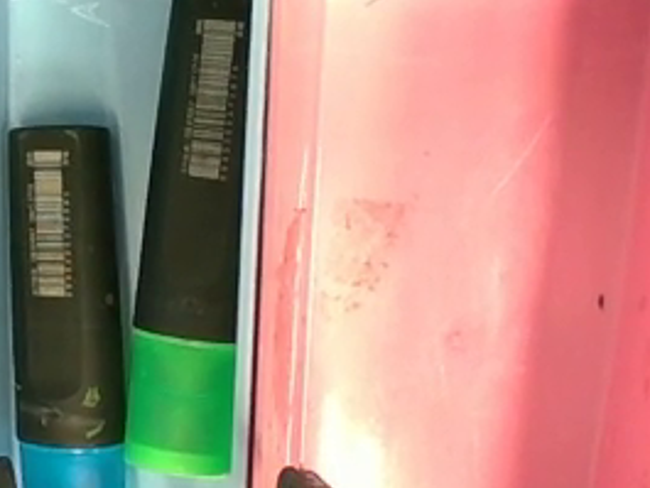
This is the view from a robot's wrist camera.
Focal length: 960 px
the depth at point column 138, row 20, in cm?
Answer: approximately 22 centimetres
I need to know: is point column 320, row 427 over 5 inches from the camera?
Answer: yep
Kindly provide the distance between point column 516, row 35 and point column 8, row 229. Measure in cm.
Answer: approximately 12 centimetres
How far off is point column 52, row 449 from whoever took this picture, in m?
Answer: approximately 0.21 metres
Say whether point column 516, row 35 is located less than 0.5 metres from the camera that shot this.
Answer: yep
